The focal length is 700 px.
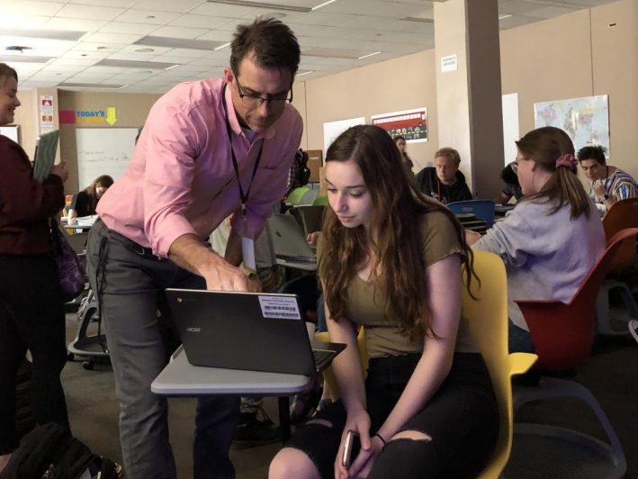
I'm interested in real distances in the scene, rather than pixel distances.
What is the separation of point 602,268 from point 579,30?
254 inches

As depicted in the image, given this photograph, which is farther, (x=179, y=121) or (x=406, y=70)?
(x=406, y=70)

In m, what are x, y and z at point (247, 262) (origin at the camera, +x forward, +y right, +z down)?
(1.66, -0.17, 0.05)

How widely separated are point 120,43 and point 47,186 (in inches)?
265

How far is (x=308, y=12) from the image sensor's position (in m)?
7.31

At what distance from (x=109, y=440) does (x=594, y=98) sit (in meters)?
6.74

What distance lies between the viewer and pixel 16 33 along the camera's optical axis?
7.69m

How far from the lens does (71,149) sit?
12879mm

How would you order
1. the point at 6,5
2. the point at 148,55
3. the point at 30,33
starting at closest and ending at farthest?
the point at 6,5 < the point at 30,33 < the point at 148,55

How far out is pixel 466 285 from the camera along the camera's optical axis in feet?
5.93

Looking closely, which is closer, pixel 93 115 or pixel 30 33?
pixel 30 33

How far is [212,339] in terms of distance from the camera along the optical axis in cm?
131

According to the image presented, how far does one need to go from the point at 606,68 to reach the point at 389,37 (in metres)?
2.65

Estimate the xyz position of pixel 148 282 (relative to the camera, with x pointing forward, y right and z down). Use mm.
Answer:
(1772, -433, 109)

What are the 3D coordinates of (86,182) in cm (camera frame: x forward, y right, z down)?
(1318, -440, -108)

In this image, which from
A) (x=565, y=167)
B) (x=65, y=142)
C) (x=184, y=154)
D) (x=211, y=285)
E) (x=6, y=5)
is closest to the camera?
(x=211, y=285)

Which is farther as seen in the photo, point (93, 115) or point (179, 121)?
point (93, 115)

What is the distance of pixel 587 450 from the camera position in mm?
2637

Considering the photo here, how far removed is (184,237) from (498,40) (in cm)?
600

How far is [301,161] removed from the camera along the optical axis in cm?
428

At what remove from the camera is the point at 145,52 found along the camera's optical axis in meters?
9.10

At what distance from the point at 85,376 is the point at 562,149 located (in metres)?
2.83

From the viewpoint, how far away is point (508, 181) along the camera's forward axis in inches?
241
